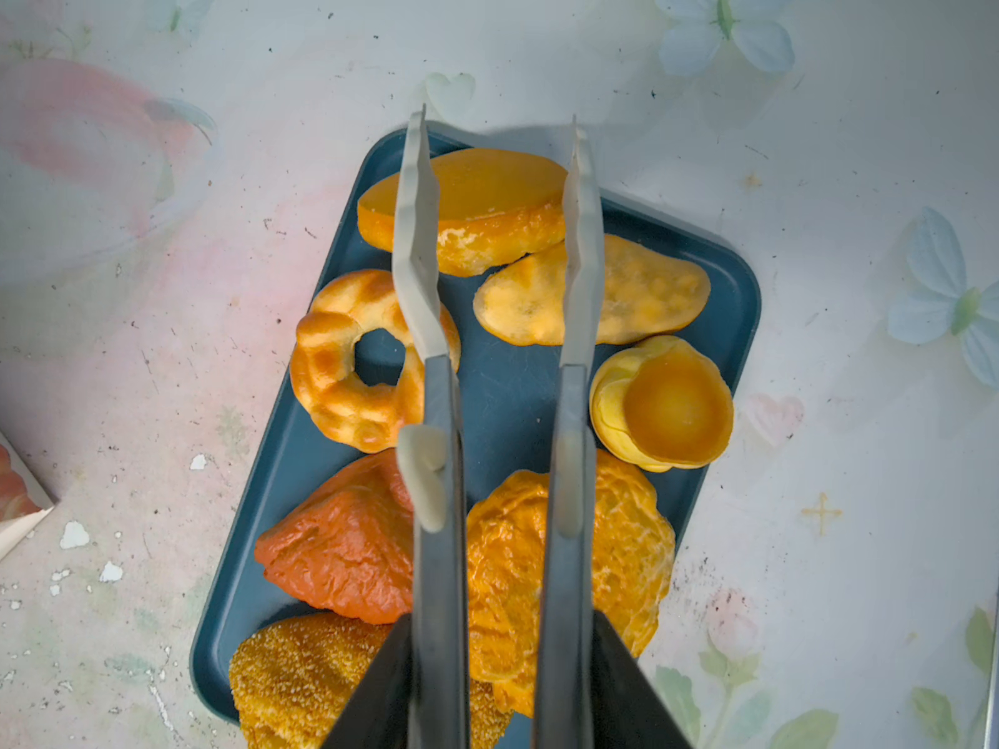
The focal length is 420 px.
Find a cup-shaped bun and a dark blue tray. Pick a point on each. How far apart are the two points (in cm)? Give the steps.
Cup-shaped bun: pixel (664, 404), depth: about 22.0 cm
Dark blue tray: pixel (502, 389), depth: about 27.5 cm
Gap in the image plane: about 8.3 cm
Depth gap = 27.5 - 22.0 = 5.5 cm
Straight-line distance = sqrt(gap in the image plane^2 + depth gap^2) = sqrt(8.3^2 + 5.5^2) = 10.0 cm
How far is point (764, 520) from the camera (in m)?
0.277
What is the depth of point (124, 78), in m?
0.287
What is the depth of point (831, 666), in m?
0.276
